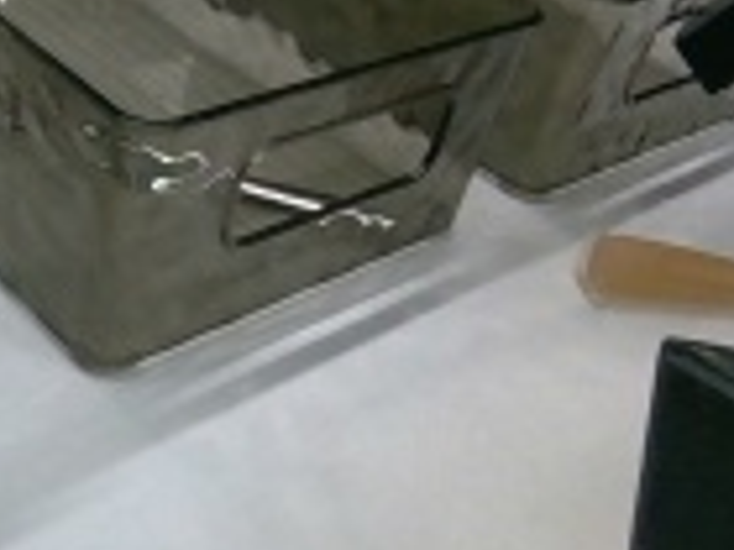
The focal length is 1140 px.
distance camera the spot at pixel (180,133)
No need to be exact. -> approximately 25 centimetres
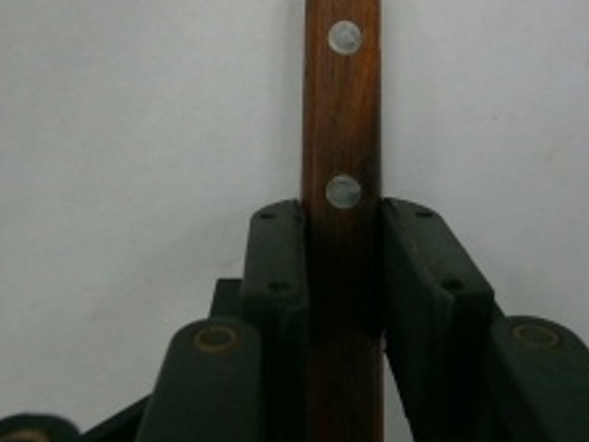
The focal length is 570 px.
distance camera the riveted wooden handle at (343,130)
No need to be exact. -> approximately 9 centimetres
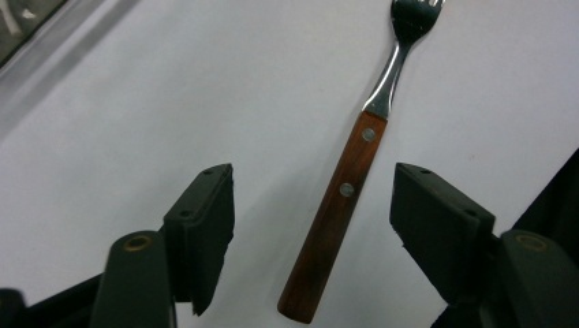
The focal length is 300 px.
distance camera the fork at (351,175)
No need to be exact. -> approximately 14 centimetres
